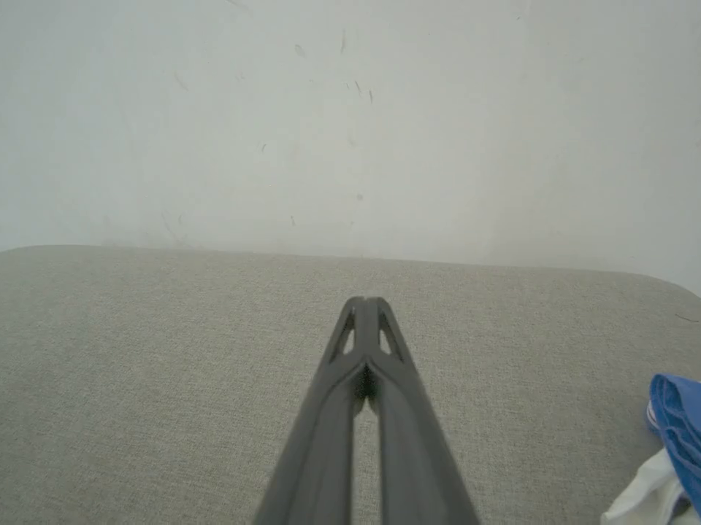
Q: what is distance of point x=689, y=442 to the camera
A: About 0.167 m from the camera.
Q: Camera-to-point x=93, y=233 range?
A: Looks like 0.782 m.
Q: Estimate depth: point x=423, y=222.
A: Around 0.591 m.
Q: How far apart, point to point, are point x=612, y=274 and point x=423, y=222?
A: My estimate is 0.275 m.
